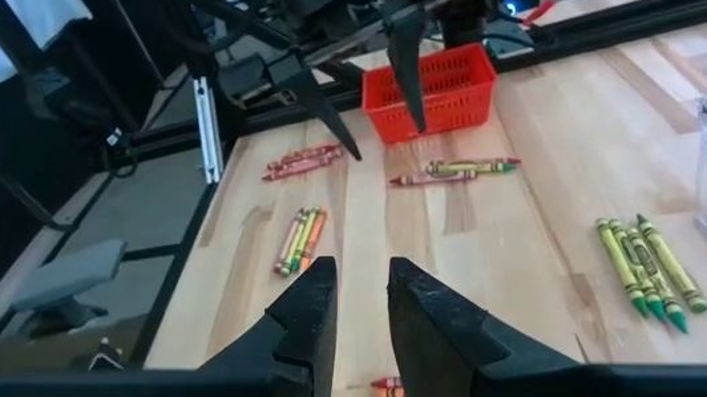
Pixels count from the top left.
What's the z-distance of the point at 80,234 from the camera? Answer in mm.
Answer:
2181 mm.
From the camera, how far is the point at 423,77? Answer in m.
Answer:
0.589 m.
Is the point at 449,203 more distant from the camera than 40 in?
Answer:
Nope.
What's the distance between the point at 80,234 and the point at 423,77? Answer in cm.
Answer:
223.4 cm.
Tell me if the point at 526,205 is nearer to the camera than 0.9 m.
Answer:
Yep.
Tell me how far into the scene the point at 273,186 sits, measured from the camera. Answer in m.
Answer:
0.552 m.
